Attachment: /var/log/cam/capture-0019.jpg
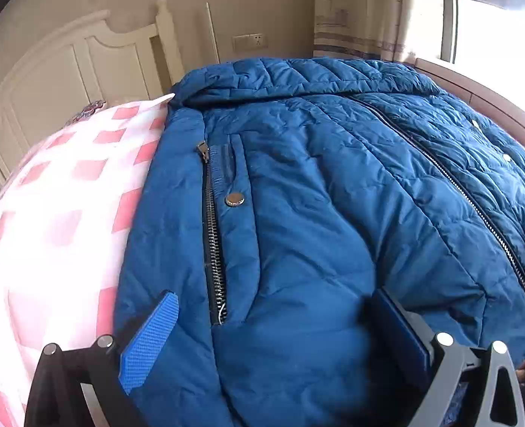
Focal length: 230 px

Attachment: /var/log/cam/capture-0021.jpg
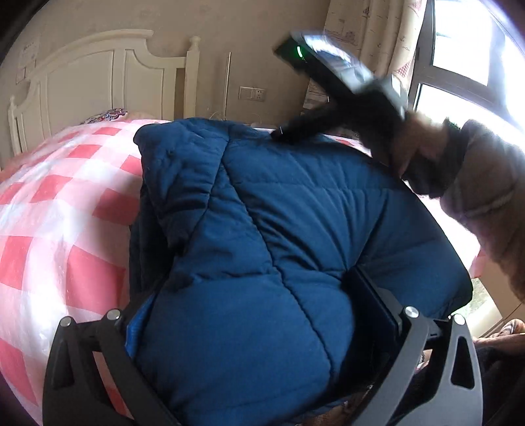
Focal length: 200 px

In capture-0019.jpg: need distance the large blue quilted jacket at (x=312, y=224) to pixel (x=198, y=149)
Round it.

Best guess: 13 cm.

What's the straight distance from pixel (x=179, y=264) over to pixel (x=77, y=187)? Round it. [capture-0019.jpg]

About 23 cm apart.

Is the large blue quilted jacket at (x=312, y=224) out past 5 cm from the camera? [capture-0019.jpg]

yes

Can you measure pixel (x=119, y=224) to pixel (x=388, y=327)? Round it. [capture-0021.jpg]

Estimated: 24 cm.

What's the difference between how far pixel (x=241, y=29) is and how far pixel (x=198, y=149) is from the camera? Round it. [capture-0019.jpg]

Pixel (x=241, y=29) is 67 cm farther back.

